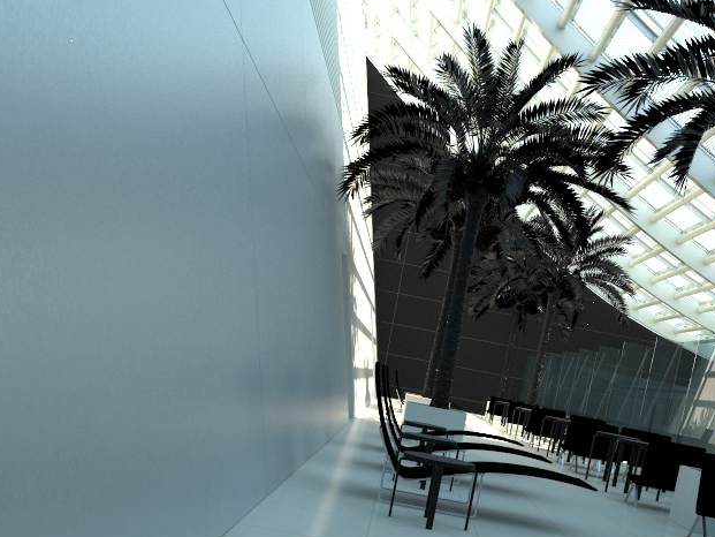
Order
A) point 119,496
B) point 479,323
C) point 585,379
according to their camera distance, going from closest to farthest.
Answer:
point 119,496, point 585,379, point 479,323

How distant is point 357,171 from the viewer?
54.8ft

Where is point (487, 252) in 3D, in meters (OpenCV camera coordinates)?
(5.27, -0.61, 41.63)

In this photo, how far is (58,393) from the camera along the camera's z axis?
3148 millimetres

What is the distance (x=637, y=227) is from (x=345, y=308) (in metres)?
13.0

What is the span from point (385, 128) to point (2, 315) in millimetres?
13238

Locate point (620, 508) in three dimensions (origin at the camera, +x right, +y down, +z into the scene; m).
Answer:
(3.10, 2.77, 11.45)

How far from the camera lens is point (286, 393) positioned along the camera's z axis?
29.7ft

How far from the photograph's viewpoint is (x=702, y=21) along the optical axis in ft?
36.5

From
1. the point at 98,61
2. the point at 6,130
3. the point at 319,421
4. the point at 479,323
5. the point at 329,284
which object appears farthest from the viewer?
the point at 479,323

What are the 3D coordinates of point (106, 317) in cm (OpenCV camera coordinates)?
(-91, 18, 374)

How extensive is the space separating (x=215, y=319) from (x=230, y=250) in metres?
0.80

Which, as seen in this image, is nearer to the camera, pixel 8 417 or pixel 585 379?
pixel 8 417

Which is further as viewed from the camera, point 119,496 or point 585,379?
point 585,379

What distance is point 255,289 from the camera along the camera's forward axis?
7.55 m

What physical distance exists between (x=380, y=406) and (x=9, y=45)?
19.7 feet

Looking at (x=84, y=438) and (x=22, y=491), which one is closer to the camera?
(x=22, y=491)

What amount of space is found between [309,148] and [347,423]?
6.59 meters

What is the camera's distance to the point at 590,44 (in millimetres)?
23185

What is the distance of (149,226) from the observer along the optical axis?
4508mm

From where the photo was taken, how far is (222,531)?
560 centimetres

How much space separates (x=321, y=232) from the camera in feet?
47.2

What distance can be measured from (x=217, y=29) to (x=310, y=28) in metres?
7.74
